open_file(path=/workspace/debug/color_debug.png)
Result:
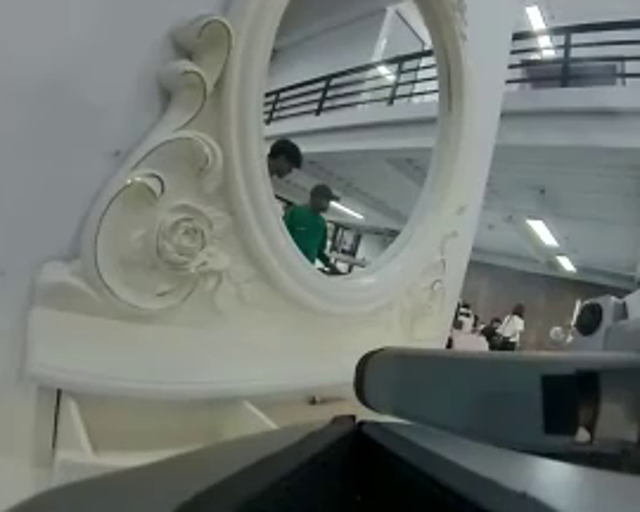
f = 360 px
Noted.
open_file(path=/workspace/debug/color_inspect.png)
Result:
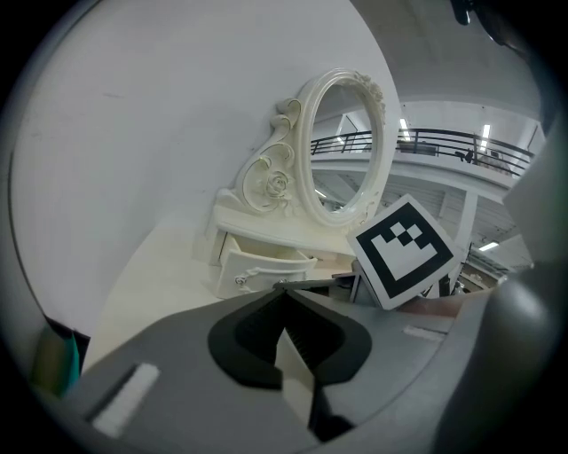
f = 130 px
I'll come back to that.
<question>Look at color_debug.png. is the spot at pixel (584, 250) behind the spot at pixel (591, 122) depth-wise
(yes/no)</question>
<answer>Yes.</answer>
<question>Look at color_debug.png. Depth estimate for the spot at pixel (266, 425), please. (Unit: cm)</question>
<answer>26.7</answer>
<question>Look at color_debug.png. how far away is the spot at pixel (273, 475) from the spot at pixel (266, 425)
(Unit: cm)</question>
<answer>21.5</answer>
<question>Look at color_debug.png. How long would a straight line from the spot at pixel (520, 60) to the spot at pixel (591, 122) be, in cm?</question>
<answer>109.9</answer>
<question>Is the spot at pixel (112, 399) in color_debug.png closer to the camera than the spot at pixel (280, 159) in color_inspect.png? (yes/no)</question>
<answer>Yes.</answer>
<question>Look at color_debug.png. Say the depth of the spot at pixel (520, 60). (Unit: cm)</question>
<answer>291.8</answer>
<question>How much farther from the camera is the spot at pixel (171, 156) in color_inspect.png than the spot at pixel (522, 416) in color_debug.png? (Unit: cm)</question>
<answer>12.2</answer>
